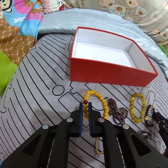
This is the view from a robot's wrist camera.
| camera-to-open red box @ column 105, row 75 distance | 16 cm |
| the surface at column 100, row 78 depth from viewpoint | 17 cm |
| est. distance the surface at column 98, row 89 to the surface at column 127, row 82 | 8 cm |
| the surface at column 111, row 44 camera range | 27 cm |
